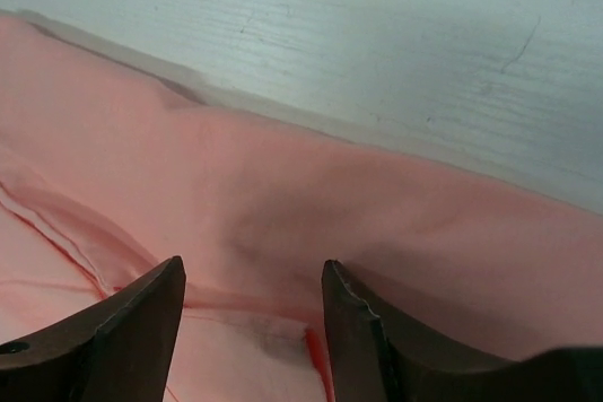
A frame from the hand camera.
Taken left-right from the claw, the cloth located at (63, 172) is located 4.2 inches left.
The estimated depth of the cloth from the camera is 9.4 inches.
